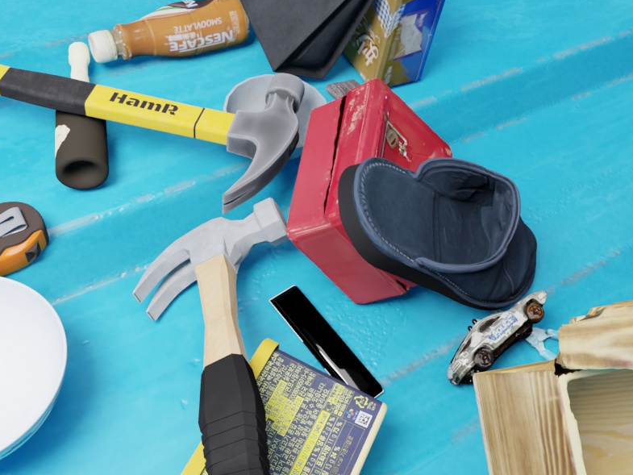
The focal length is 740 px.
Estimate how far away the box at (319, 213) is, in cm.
65.3
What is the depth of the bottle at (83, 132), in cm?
72.4
